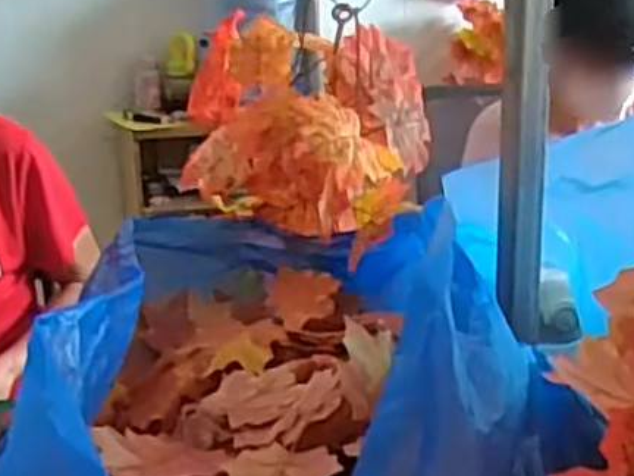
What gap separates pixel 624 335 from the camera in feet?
1.818

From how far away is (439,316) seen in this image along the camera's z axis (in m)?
0.572

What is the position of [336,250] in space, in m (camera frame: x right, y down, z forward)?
(0.019, 0.012, 0.963)

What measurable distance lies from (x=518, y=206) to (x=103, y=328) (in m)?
0.306

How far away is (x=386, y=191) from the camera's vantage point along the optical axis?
35.82 inches

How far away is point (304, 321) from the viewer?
2.891ft

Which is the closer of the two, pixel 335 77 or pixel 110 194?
pixel 335 77

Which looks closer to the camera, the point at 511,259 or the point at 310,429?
the point at 310,429

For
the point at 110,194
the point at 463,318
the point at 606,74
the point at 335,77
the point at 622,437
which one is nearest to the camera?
the point at 622,437

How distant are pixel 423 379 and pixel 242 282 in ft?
1.685

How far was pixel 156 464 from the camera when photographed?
26.13 inches

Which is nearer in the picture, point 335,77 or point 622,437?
point 622,437

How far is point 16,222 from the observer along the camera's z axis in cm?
132.9

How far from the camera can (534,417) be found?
23.61 inches

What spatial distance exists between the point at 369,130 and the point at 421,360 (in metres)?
0.388

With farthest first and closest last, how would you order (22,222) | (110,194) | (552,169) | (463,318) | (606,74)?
(110,194) → (606,74) → (22,222) → (552,169) → (463,318)

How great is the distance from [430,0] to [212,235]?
2041 millimetres

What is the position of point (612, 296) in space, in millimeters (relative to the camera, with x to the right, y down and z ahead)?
(177, 35, 586)

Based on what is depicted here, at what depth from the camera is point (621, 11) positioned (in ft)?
5.053

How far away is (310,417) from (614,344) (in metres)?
0.200

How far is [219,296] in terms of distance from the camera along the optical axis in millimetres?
1035

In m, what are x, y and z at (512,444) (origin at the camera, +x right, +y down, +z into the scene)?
(0.109, 0.115, 0.546)

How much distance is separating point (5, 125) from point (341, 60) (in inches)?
25.13
